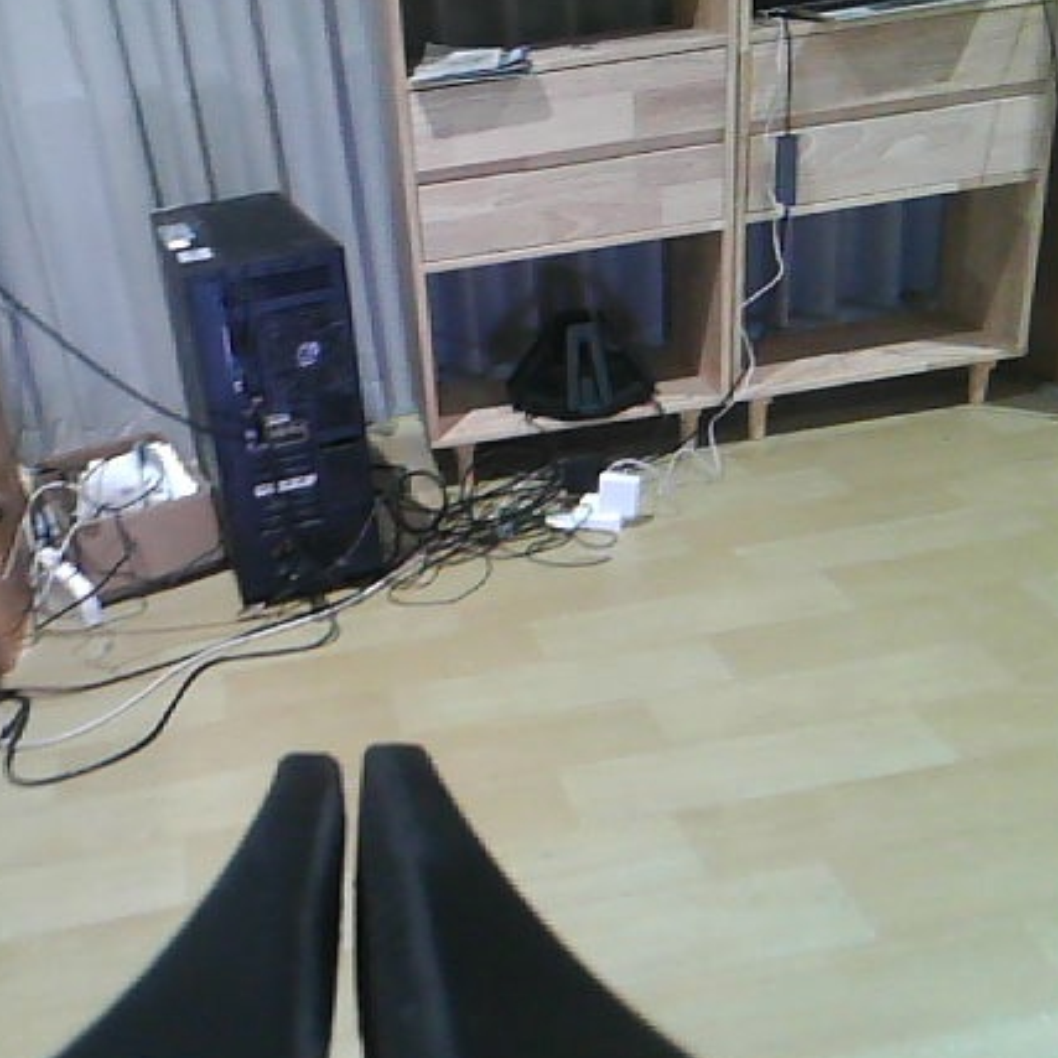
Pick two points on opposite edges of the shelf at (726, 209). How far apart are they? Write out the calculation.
Actual span ≈ 119.5 cm
Edge pixels: (409, 223), (1042, 196)
Span in pixels = √((1042 - 409)² + (223 - 196)²) = 634 px
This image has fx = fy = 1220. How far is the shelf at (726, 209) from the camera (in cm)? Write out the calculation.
Depth = focal length · actual span / span in pixels = 1220 · 119.5 / 634 = 230.0 cm
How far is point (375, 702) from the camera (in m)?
1.782
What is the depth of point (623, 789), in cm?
155.0
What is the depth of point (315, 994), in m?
0.076
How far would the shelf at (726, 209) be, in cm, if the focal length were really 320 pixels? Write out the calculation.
Depth = focal length · actual span / span in pixels = 320 · 119.5 / 634 = 60.3 cm
